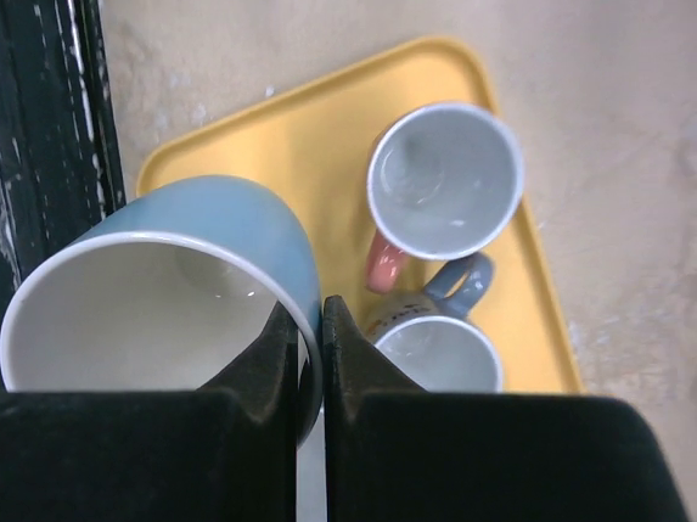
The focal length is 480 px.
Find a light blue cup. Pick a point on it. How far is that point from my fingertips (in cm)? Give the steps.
Where the fingertips would meet: pixel (312, 304), depth ≈ 15.0 cm
Light blue cup: pixel (150, 304), depth ≈ 17.2 cm
Ahead = object depth - fingertip depth = 17.2 - 15.0 = 2.2 cm
Right of the fingertips ≈ -5.9 cm
Down from the fingertips ≈ 0.3 cm
Straight-line distance = sqrt(ahead^2 + right^2 + down^2) = sqrt(2.2^2 + (-5.9)^2 + 0.3^2) = 6.3 cm
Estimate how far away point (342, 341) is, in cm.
10.3
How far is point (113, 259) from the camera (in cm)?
15.1
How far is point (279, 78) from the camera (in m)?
0.29
